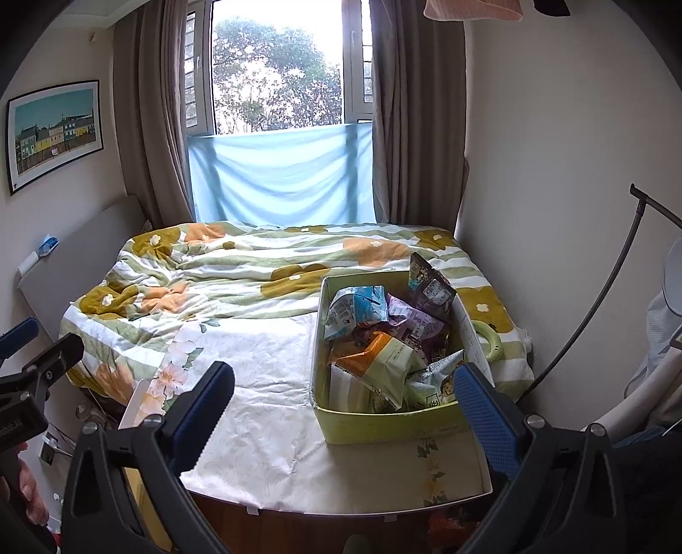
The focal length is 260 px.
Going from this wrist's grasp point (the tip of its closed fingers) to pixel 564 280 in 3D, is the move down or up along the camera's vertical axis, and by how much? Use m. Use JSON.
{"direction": "up", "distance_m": 0.067}

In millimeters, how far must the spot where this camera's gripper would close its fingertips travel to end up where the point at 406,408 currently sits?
255

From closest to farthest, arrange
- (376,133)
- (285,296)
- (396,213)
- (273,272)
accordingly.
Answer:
(285,296)
(273,272)
(376,133)
(396,213)

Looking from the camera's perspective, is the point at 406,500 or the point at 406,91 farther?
the point at 406,91

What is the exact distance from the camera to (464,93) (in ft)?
3.374

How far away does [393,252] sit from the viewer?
1151mm

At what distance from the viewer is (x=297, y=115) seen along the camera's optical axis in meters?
1.350

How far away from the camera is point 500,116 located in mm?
844

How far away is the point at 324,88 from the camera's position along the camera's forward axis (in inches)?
49.21

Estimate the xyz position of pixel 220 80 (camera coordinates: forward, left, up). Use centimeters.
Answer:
(114.0, 77.3, 133.8)

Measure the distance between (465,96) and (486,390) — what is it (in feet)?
5.253

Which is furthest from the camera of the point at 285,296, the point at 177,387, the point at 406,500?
the point at 285,296

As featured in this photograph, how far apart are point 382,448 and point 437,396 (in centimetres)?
12.7

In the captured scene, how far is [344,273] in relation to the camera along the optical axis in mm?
1068

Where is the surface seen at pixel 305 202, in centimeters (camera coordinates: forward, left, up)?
(163.3, 23.1, 56.7)

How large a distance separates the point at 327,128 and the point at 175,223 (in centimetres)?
114.1

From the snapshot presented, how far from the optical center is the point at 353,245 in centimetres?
118.0

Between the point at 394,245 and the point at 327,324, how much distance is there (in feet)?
2.687

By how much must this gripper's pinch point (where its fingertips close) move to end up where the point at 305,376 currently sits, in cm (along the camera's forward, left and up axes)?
(37.0, 7.2, -13.6)

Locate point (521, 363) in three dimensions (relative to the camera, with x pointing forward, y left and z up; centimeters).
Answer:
(65.8, -56.7, -23.1)

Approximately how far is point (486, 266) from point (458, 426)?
3.598 feet

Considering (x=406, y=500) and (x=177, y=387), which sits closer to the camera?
(x=406, y=500)

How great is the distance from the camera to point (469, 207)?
1.351 metres

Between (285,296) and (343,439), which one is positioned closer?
(343,439)

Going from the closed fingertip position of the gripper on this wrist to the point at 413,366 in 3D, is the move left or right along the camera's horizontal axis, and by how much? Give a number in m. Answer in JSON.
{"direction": "right", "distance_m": 0.106}

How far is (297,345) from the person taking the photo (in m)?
0.560

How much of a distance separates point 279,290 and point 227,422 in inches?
24.37
